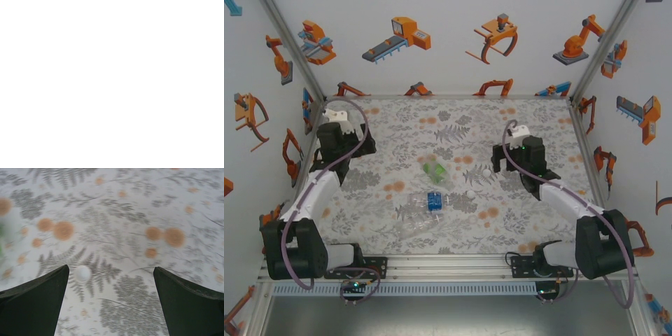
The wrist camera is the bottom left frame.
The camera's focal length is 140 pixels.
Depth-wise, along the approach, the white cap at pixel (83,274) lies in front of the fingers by 49 millimetres.
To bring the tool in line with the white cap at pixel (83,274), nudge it left.
